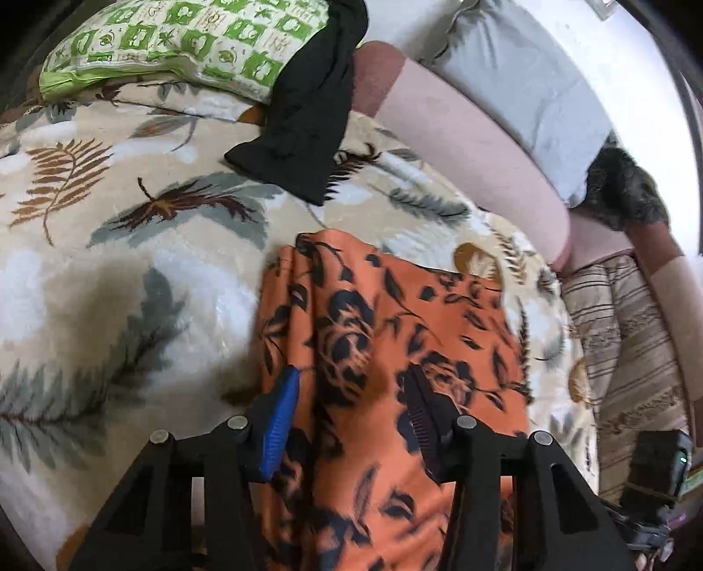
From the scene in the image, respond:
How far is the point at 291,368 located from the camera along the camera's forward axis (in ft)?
0.358

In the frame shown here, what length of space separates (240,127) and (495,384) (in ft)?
1.219

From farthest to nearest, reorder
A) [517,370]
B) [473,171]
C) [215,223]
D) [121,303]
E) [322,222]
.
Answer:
[473,171] → [322,222] → [517,370] → [215,223] → [121,303]

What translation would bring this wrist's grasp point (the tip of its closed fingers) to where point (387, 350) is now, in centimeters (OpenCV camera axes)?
(2.1, -0.8, 2.0)

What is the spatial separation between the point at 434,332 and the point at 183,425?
16.7 cm

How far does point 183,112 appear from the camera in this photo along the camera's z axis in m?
0.218

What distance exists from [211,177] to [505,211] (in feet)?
1.872

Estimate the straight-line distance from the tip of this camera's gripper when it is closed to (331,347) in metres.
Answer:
0.016

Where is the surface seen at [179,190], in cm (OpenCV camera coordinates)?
(-14.8, -9.7, 18.6)

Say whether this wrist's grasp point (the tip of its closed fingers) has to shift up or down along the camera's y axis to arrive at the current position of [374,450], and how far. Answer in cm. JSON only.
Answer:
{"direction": "down", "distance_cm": 3.4}

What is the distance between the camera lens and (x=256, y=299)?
0.173 m

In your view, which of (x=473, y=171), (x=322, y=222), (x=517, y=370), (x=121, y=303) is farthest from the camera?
(x=473, y=171)

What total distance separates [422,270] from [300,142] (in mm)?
201

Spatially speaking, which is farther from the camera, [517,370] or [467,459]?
[517,370]

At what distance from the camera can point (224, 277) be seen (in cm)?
14.9

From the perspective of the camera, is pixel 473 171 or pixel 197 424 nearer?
pixel 197 424

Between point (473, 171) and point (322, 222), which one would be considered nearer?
point (322, 222)

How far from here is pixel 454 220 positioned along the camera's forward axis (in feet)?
1.376

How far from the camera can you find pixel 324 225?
0.856 ft

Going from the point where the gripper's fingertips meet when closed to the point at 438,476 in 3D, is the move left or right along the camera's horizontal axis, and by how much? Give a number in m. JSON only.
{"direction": "right", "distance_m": 0.026}

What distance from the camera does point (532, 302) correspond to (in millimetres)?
474

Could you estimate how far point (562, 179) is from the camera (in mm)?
535

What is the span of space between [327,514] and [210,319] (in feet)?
0.379

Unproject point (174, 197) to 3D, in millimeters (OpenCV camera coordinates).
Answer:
(-147, -88, 178)

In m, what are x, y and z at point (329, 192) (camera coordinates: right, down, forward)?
(-0.024, -0.124, 0.287)

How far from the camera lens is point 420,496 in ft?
0.374

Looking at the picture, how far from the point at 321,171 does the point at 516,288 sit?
41.9 centimetres
